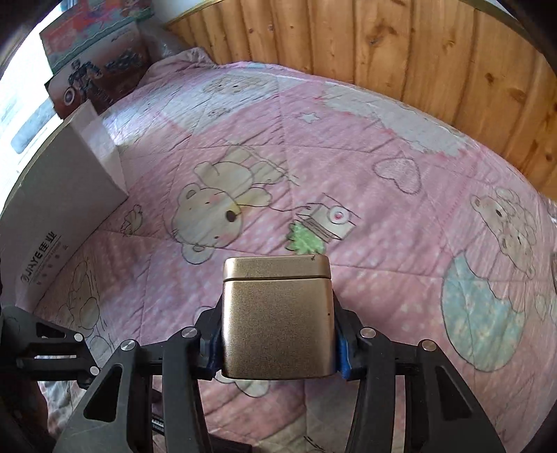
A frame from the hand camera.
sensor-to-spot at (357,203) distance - 159 mm
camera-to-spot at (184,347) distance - 67 mm
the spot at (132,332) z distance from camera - 126 mm
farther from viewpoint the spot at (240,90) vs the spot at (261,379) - the spot at (240,90)
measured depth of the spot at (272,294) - 82 mm
